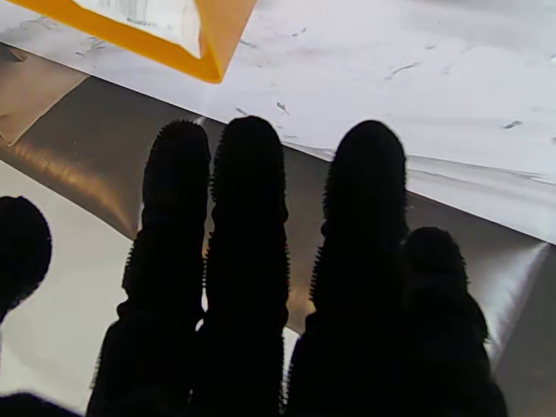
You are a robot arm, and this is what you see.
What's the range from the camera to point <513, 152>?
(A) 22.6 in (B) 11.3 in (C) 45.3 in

(B) 11.3 in

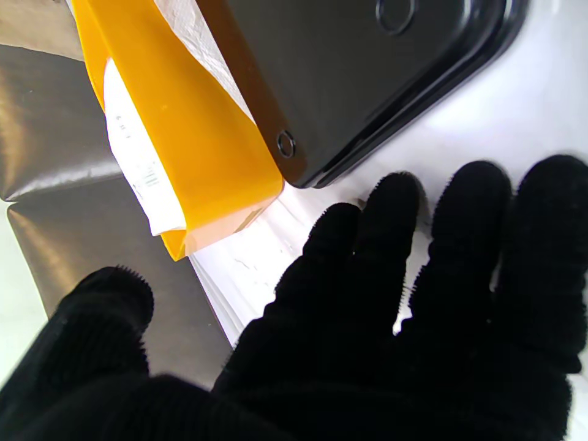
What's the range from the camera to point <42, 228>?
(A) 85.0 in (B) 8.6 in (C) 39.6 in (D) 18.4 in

(D) 18.4 in

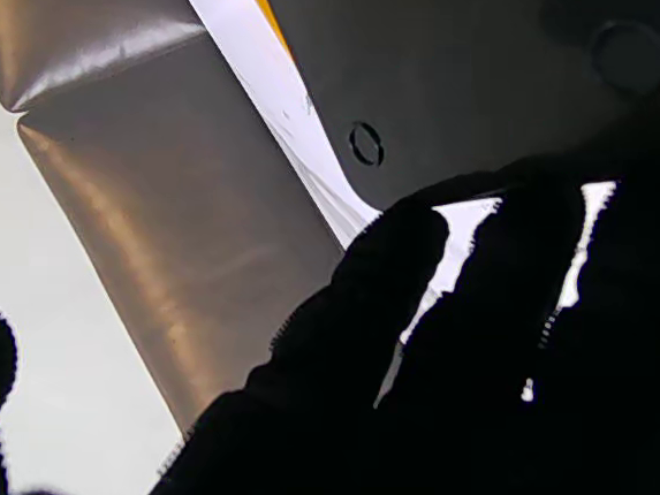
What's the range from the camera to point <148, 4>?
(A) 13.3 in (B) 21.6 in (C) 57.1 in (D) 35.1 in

(B) 21.6 in

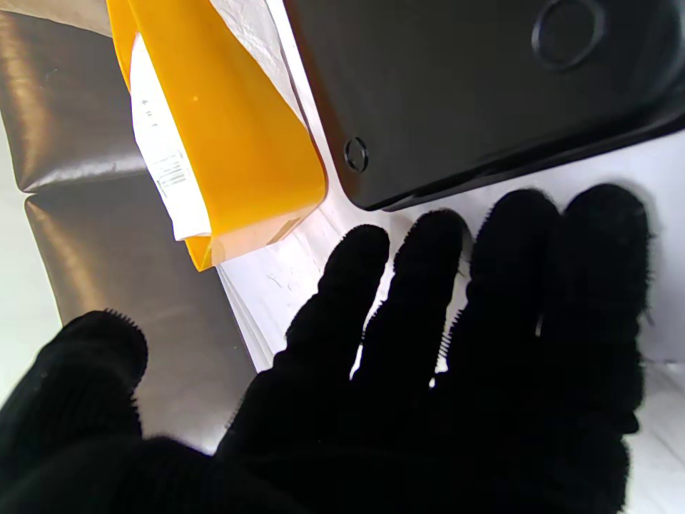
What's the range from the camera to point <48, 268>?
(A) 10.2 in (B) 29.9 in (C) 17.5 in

(C) 17.5 in

